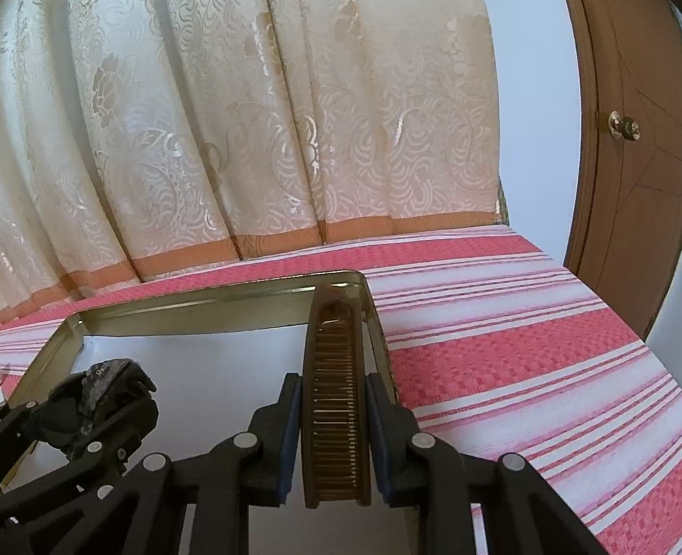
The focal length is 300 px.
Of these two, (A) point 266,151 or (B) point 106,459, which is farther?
(A) point 266,151

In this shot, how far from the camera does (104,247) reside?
318 mm

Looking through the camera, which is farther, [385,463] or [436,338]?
[436,338]

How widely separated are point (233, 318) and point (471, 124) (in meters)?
0.334

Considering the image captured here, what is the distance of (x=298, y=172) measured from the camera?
0.324 meters

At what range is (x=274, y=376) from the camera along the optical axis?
193 millimetres

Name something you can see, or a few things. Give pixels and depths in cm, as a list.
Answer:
- curtain (229, 112): 28.0 cm

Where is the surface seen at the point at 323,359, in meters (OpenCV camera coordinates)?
(-0.007, 0.032, 0.117)

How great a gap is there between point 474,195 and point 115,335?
0.451 m

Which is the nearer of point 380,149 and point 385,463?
point 385,463

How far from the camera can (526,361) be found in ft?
0.612

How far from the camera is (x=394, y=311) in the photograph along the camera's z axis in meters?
0.255

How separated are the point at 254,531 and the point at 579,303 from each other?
0.322 m

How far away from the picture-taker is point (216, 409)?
0.171m

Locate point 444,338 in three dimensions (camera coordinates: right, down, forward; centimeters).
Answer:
(7.9, 4.5, 21.9)

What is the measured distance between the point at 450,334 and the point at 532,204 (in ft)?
1.286

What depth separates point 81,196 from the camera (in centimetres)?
27.2

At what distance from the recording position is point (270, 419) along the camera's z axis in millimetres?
86
